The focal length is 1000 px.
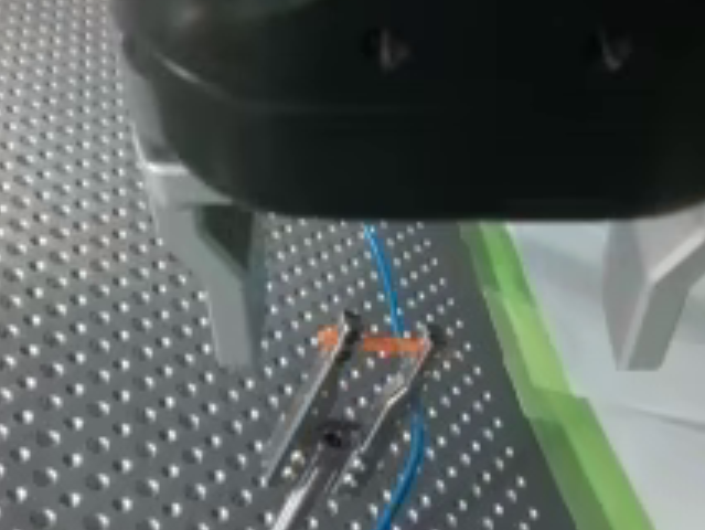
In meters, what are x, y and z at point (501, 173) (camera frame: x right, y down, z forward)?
(0.014, -0.008, 0.092)

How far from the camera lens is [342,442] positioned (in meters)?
0.29

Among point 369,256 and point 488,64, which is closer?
point 488,64

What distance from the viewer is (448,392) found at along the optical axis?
0.54m

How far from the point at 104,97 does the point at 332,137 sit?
0.58 m

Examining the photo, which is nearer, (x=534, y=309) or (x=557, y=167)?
(x=557, y=167)

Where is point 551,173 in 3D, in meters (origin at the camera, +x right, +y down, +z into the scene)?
(0.018, -0.008, 0.092)

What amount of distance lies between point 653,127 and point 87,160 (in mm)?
524

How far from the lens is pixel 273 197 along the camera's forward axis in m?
0.10

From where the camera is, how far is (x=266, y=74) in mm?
83

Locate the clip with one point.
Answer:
(372,349)

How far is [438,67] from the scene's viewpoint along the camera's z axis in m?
0.08

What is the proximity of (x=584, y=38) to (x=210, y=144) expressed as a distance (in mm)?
34

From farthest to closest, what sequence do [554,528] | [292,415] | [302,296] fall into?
[302,296]
[554,528]
[292,415]

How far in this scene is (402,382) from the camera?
27.6 centimetres

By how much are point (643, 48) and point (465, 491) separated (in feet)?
1.37

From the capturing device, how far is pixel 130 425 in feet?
1.42

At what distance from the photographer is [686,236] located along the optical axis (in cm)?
14.5
